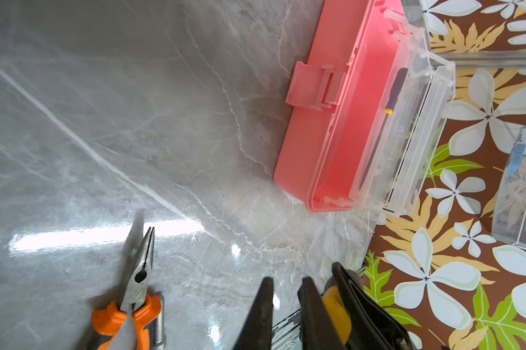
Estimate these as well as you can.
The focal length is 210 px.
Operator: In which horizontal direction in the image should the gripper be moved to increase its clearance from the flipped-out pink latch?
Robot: left
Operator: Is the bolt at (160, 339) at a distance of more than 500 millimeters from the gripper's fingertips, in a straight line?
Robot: no
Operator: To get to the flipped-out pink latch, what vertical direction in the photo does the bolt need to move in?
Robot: up
